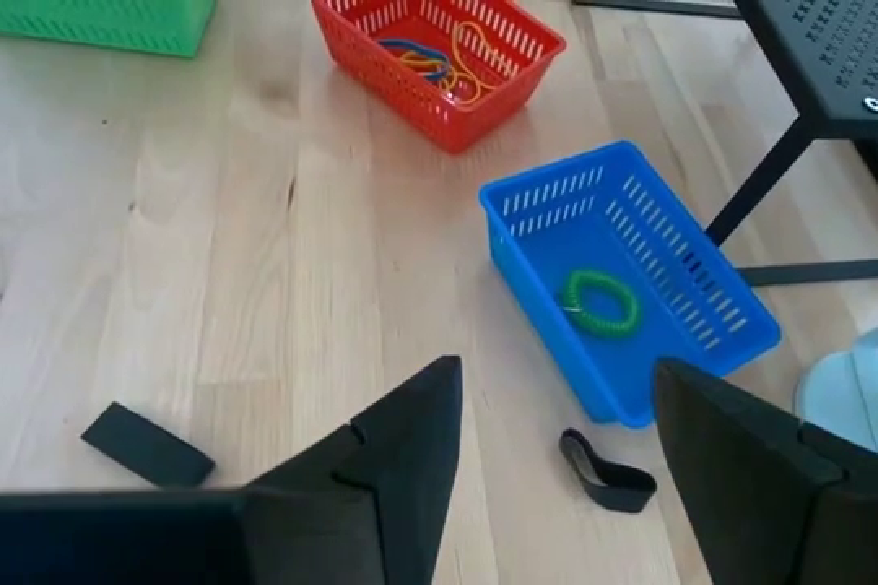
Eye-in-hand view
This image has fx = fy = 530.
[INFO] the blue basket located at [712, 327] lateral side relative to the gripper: Right.
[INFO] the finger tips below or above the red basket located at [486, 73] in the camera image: Below.
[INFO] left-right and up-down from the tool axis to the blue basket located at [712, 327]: Right: 11.0 cm, down: 8.0 cm.
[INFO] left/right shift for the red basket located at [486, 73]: Left: 3.4 cm.
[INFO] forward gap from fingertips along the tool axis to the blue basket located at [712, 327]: 19.7 cm.
